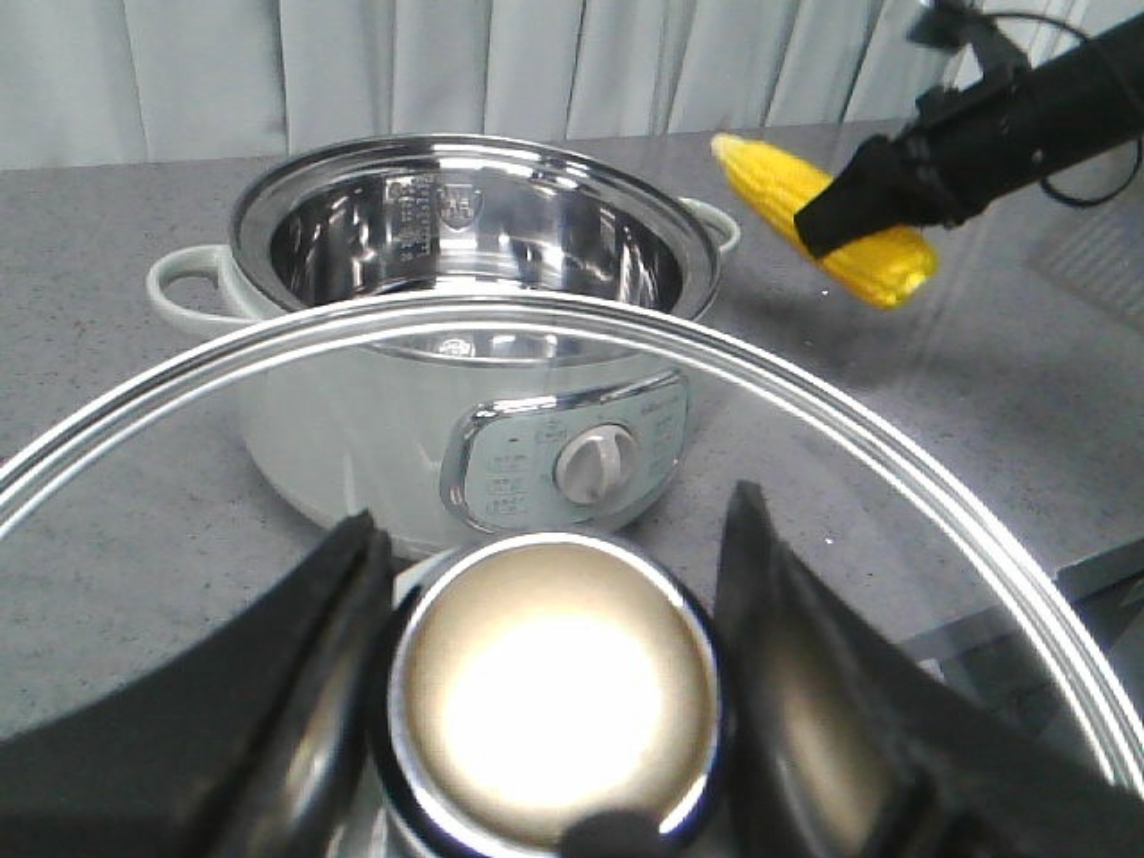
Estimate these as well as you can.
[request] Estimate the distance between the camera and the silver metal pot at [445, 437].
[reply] It's about 0.359 meters away.
